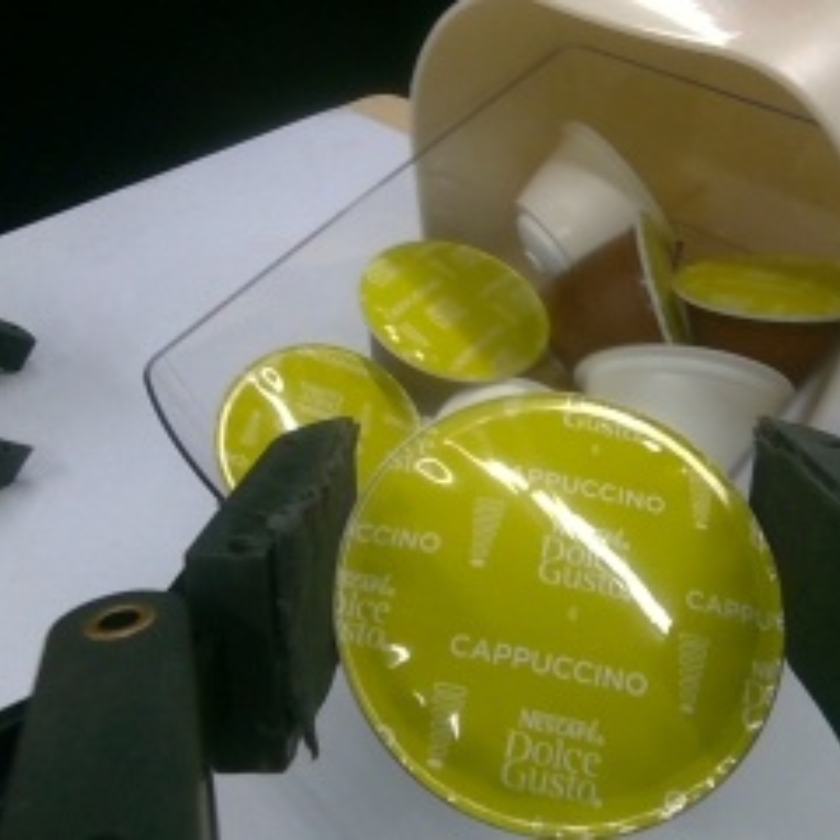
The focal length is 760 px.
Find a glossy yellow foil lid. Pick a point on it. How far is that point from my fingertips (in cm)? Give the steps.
Where the fingertips would meet: pixel (545, 463), depth ≈ 11.2 cm
Glossy yellow foil lid: pixel (561, 621), depth ≈ 8.4 cm
Ahead = object depth - fingertip depth = 8.4 - 11.2 = -2.8 cm
Right of the fingertips ≈ 0.0 cm
Down from the fingertips ≈ 1.6 cm
Total distance = √(ahead² + right² + down²) = √((-2.8)² + 0.0² + 1.6²) = 3.2 cm
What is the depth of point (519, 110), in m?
0.22
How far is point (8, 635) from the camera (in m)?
0.28
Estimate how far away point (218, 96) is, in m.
0.69
